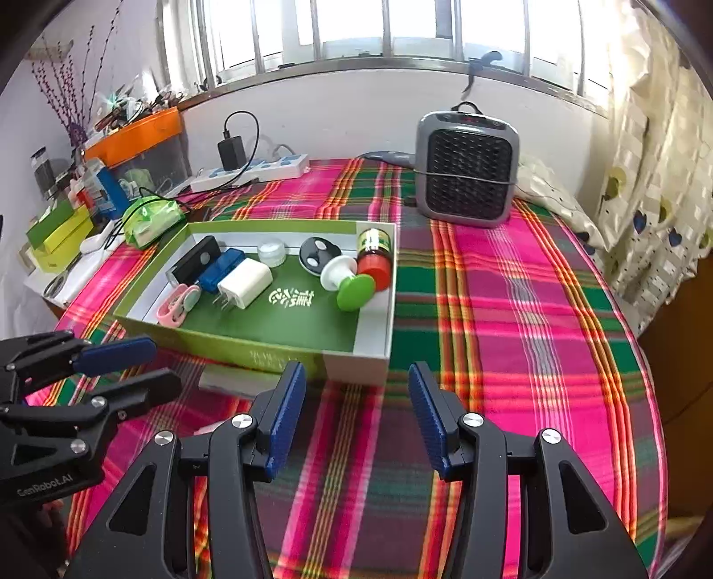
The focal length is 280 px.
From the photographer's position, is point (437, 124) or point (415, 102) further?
point (415, 102)

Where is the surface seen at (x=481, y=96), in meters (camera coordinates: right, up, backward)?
(0.242, 0.387, -0.375)

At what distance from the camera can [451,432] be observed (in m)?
0.071

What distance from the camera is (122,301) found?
0.186 meters

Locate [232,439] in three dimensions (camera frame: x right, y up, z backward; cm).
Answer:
(-3.6, -4.1, -6.7)

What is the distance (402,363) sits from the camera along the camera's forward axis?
18.4cm

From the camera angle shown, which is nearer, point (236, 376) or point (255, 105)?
point (236, 376)

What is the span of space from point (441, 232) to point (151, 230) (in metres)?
0.403

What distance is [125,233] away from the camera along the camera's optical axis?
1.116 feet

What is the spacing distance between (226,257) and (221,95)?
520mm

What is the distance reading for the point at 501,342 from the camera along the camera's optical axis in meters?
0.187

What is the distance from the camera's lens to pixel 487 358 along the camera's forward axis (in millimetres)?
179

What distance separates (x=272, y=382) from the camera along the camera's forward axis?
0.169m

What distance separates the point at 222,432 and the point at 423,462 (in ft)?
0.383

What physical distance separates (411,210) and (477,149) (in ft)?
0.379

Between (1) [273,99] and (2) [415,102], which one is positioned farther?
(1) [273,99]

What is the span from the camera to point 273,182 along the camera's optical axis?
451 millimetres

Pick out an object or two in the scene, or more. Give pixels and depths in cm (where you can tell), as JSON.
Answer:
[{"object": "grey heater", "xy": [465, 174], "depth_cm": 25.5}, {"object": "green box", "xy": [248, 349], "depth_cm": 16.2}, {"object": "orange-lidded bin", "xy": [133, 133]}, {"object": "white charger", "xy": [246, 281], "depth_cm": 21.8}, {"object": "red-capped bottle", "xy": [374, 254], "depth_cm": 22.1}, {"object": "green-white spool", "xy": [347, 283], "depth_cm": 19.8}]
